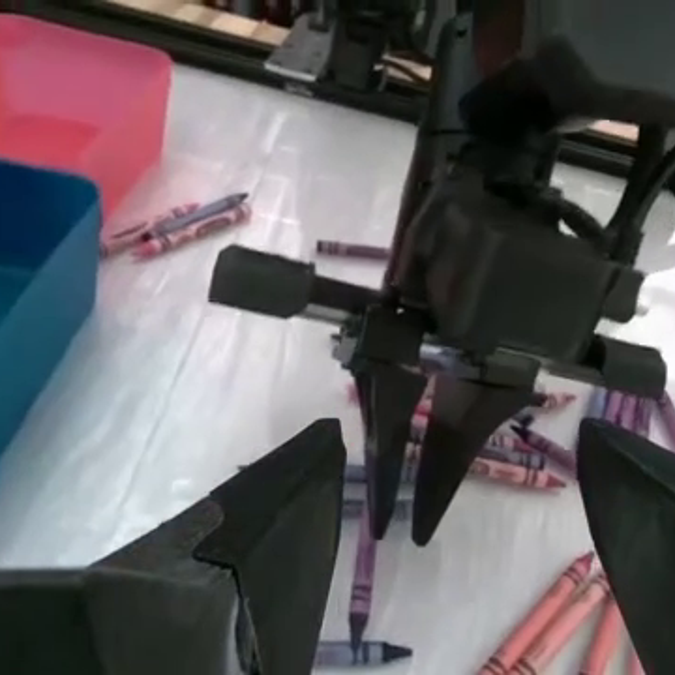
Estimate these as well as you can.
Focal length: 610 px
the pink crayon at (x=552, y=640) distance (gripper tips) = 199 mm
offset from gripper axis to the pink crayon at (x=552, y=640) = 55 mm to the right and 157 mm down
